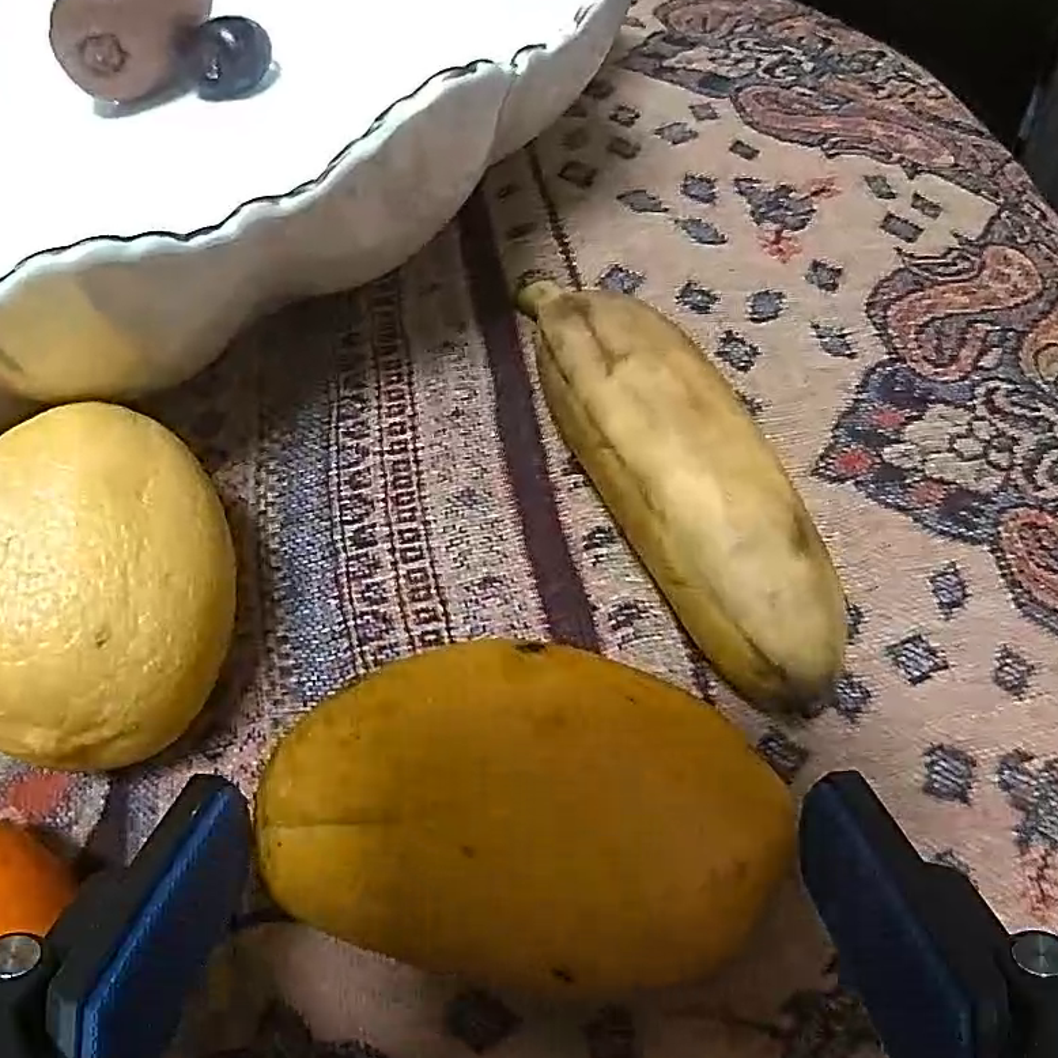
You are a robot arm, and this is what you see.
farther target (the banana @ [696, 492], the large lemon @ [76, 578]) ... the banana
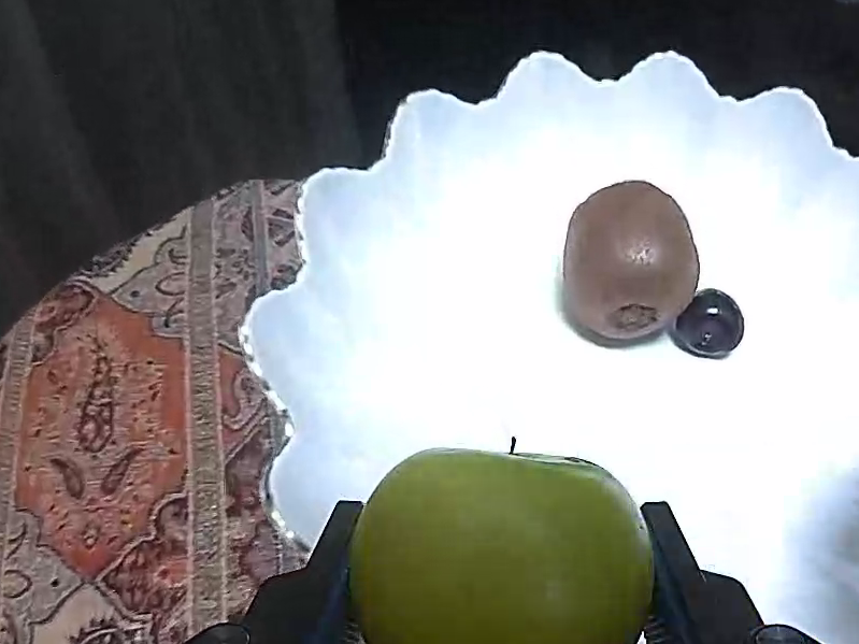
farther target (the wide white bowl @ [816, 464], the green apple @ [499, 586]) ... the wide white bowl
